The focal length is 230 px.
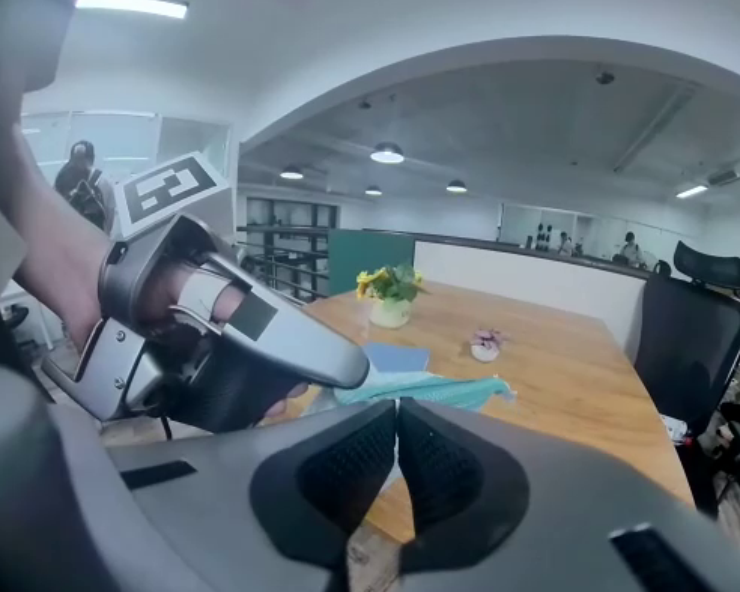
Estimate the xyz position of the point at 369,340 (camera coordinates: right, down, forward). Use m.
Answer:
(-0.003, 0.111, 0.564)

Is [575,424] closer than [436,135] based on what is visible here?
Yes

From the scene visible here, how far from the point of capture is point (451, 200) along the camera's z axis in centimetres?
522.5

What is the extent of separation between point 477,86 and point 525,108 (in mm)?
896

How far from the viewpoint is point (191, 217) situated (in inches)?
3.86

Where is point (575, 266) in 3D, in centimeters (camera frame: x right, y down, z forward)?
(83.8, -11.5, 71.0)

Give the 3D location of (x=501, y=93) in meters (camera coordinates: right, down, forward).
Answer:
(1.748, -2.820, 2.153)

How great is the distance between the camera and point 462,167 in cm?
457.7

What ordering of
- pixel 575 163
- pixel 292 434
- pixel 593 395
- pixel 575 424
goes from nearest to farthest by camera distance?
pixel 292 434 → pixel 575 424 → pixel 593 395 → pixel 575 163

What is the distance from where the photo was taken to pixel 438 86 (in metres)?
2.32

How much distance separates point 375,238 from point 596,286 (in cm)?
116.4

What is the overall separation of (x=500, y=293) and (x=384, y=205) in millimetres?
5496

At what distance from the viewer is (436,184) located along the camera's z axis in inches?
202.62

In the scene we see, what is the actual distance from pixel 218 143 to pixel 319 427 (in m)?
3.83

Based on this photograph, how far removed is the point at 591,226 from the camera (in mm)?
3981

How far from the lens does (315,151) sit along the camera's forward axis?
452.3 centimetres

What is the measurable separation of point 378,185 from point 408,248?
497.2cm

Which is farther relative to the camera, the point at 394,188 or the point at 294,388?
the point at 394,188

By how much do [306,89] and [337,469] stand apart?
2.56m

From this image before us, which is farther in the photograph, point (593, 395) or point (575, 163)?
point (575, 163)

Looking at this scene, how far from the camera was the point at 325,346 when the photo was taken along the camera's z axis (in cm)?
11.6

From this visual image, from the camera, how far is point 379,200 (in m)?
5.81

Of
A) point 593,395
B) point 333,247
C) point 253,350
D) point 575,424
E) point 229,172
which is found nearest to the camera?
point 253,350
